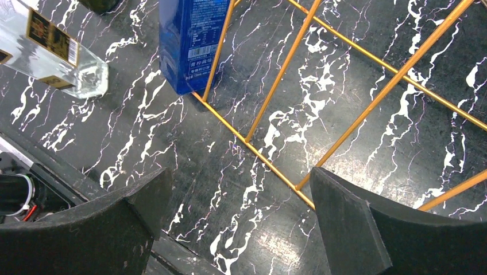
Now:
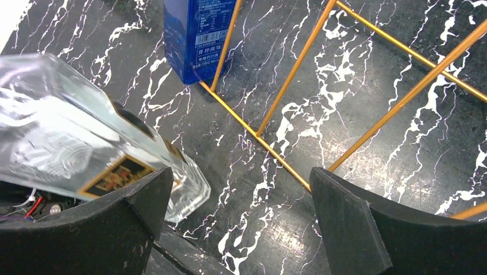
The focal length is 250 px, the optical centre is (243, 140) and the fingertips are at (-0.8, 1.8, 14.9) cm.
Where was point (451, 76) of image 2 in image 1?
[418, 85]
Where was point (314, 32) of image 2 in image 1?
[293, 46]
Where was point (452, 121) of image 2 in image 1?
[422, 125]
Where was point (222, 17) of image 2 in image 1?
[213, 33]
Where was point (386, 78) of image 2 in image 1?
[363, 87]
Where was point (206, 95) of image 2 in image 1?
[198, 105]
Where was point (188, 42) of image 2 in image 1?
[181, 55]
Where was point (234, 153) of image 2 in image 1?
[225, 158]
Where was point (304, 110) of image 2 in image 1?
[290, 118]
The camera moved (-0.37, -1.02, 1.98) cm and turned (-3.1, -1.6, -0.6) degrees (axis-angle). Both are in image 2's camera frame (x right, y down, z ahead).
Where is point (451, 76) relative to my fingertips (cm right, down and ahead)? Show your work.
Match in image 1: (418, 85)
Lens distortion: small
With the camera's turn undone = (418, 85) rotated by (3.1, 1.6, 0.6) degrees = (432, 71)
Shift in x = 432 - 451 = -19 px
Pixels from centre = 432 - 243 = 189 px
Depth = (focal length * move right - pixels from centre * move ahead) / shift = (250 * (-0.37) - 189 * 1.98) / (-19) = (-92.5 - 374.22) / (-19) = -466.72 / (-19) = 24.6 cm
Right of the camera ~ 20.7 cm
Down from the camera ~ -6.3 cm
From the fingertips = (right, down, depth) - fingertips = (20.7, -6.3, 24.6) - (-0.8, 1.8, 14.9) = (21.5, -8.1, 9.7) cm
Would the fingertips close on that exact spot? no
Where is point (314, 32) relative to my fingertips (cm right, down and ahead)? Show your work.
Match in image 1: (293, 46)
Lens distortion: small, but the shift is too small to rely on once the turn is undone
Estimated depth ~ 19.6 cm
Right of the camera = (x - centre x) * depth / focal length = (314 - 243) * 19.6 / 250 = 5.6 cm
Down from the camera = (y - centre y) * depth / focal length = (32 - 140) * 19.6 / 250 = -8.5 cm
From the fingertips = (right, down, depth) - fingertips = (5.6, -8.5, 19.6) - (-0.8, 1.8, 14.9) = (6.4, -10.3, 4.7) cm
Would the fingertips close on that exact spot? no
